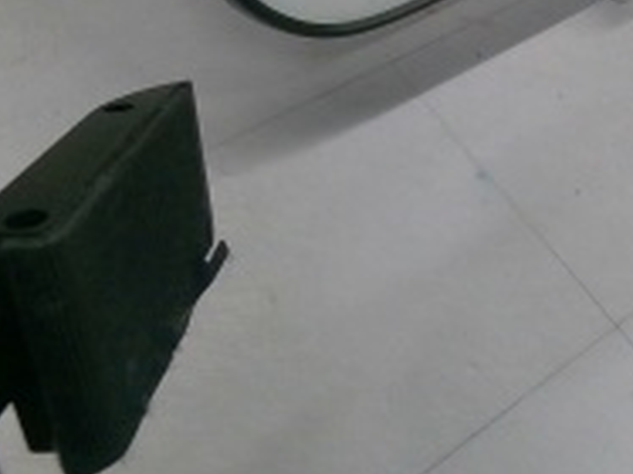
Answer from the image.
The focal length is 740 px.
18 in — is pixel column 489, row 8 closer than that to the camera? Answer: Yes.
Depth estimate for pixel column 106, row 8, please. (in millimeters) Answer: 211 mm.
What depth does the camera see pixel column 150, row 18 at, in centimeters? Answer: 20.9 cm.
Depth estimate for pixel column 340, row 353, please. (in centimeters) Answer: 16.3 cm.
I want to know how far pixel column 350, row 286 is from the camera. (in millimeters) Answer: 170 mm.
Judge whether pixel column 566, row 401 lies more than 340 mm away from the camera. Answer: No.
